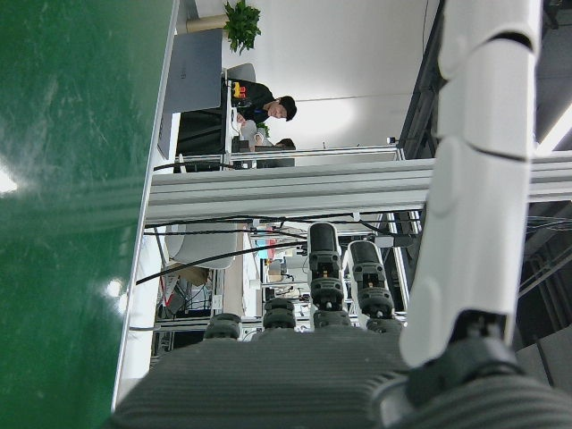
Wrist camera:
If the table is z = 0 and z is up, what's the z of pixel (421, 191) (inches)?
11.9 inches
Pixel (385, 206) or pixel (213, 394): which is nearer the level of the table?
Pixel (213, 394)
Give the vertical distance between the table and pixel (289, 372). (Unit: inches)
5.0 inches
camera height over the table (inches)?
5.1 inches
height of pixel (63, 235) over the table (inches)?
0.0 inches
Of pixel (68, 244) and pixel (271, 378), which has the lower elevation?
Pixel (68, 244)
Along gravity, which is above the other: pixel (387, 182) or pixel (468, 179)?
Pixel (387, 182)
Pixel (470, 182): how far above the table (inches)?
6.4 inches
